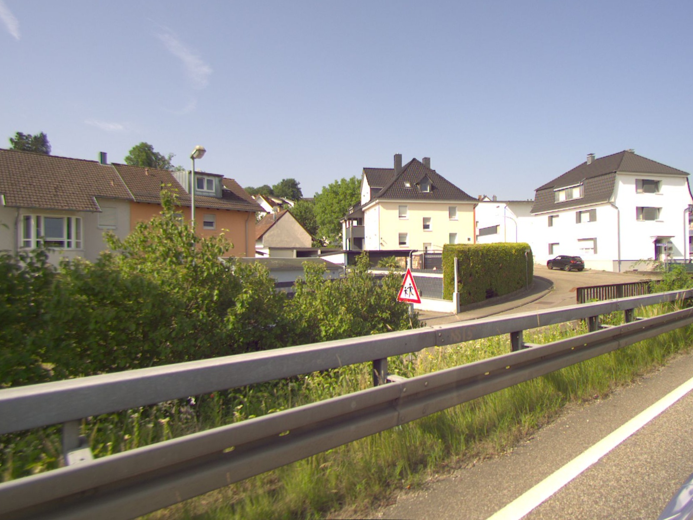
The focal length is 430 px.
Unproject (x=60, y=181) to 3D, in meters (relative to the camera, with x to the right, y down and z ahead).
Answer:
(-16.03, -4.24, 24.87)

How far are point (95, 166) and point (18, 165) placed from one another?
4.29m

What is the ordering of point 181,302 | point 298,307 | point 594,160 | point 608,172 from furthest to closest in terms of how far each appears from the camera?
1. point 594,160
2. point 608,172
3. point 298,307
4. point 181,302

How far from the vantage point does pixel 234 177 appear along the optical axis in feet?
118

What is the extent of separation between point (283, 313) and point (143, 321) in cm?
184

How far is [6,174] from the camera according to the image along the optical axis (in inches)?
925

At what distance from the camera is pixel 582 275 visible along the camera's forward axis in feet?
119

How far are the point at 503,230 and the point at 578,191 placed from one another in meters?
18.0

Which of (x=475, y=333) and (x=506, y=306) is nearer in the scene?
(x=475, y=333)

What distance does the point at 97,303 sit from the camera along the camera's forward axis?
4.21m

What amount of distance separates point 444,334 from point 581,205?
3739 centimetres

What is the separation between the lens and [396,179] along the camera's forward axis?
1765 inches

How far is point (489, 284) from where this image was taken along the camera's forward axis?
24.5 metres

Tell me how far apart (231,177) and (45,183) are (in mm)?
13778

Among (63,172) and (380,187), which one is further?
(380,187)

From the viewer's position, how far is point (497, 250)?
25544 mm

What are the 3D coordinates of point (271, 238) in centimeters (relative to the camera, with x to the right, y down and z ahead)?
(-827, -233, 4822)

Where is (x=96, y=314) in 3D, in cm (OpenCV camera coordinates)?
(-233, 49, 414)

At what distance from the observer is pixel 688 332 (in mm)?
7222

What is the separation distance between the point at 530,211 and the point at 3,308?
68077 millimetres

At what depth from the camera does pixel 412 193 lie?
43783 mm

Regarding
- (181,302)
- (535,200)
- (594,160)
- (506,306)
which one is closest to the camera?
(181,302)
